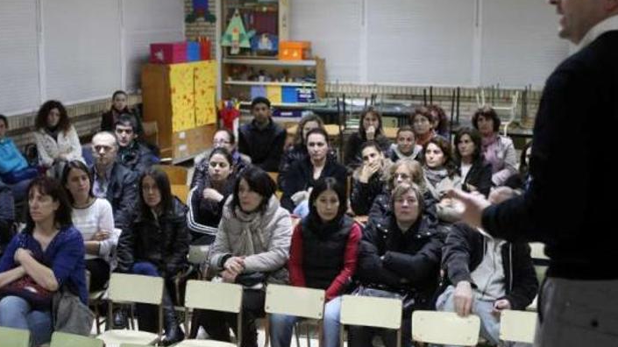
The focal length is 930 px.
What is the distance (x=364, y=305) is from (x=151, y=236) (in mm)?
1709

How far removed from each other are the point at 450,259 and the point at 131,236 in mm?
2104

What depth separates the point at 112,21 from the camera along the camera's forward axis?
1192 centimetres

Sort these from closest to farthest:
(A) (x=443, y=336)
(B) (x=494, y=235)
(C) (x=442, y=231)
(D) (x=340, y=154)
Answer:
(B) (x=494, y=235), (A) (x=443, y=336), (C) (x=442, y=231), (D) (x=340, y=154)

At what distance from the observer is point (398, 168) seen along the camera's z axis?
6.43 meters

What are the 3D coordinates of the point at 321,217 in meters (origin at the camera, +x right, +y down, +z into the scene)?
(0.07, 0.27, 5.59)

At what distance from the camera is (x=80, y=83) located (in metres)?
11.2

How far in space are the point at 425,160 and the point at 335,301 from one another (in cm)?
248

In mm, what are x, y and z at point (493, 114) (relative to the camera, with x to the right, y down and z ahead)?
(1738, -556, 8689)

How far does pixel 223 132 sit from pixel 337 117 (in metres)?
4.72

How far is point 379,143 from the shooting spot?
28.7 feet

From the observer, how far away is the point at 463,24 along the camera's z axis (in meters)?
13.0

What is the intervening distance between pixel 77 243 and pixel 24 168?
400 cm

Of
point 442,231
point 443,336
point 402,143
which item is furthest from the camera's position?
point 402,143

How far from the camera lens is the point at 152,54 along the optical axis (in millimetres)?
12462

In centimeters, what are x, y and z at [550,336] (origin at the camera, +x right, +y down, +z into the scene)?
(47, 31, 179)

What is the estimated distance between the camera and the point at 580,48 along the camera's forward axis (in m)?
1.79

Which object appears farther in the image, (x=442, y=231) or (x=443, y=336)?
(x=442, y=231)

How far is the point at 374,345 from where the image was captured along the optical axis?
603cm

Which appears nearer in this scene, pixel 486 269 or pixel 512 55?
pixel 486 269

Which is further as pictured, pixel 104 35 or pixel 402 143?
pixel 104 35

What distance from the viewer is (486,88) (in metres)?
12.9

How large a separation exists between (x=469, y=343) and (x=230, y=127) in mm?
9114
